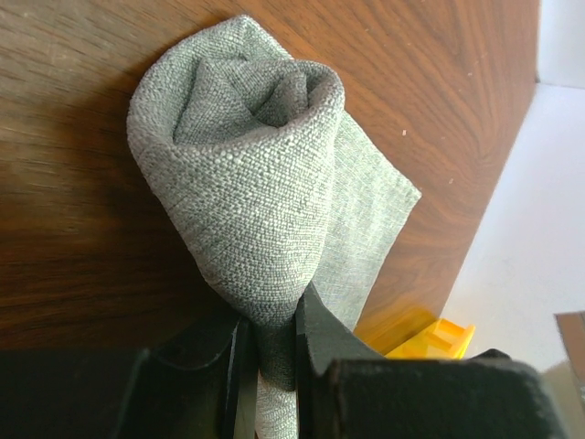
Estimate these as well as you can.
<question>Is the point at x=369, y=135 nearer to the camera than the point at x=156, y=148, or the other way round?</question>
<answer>The point at x=156, y=148.</answer>
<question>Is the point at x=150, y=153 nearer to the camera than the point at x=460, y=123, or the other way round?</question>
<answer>The point at x=150, y=153.</answer>
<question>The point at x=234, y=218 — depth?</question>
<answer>8.4 centimetres.</answer>
